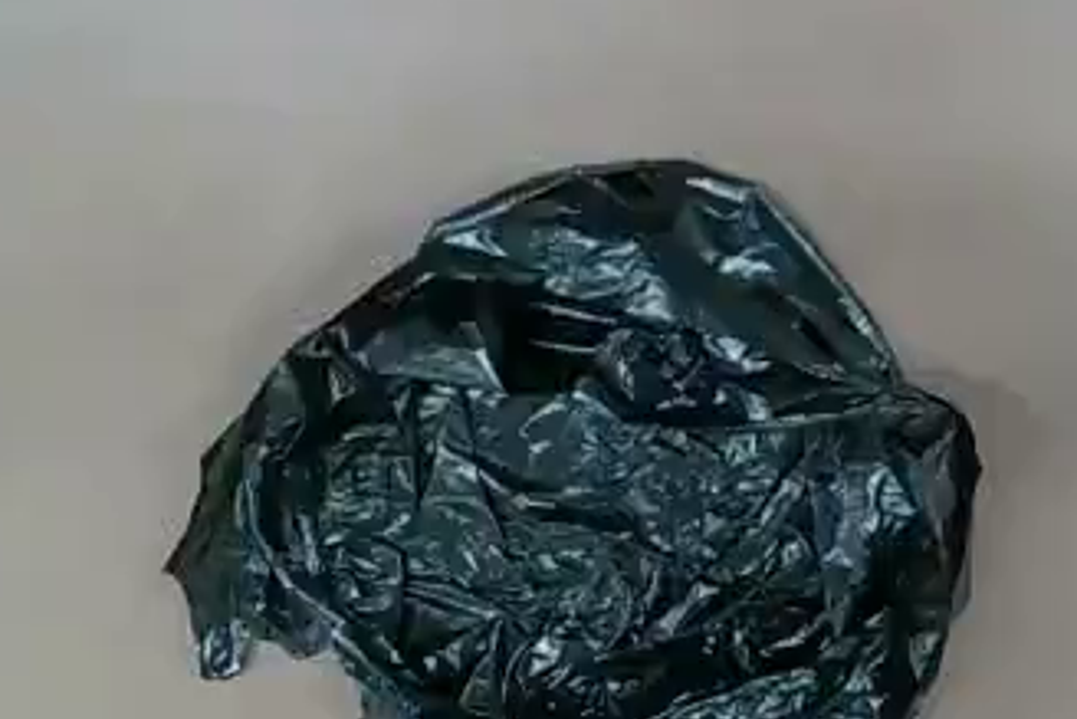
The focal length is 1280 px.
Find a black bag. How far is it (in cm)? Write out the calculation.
Pixel: (605, 490)
Edges: (313, 334), (928, 687)
Span in the image = √((928 − 313)² + (687 − 334)²) = 709 px
True span ≈ 33.9 cm
Depth = focal length × true span ÷ span in the image = 1280 × 33.9 ÷ 709 = 61.2 cm
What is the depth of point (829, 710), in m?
0.64
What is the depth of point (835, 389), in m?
0.54
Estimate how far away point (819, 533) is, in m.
0.64
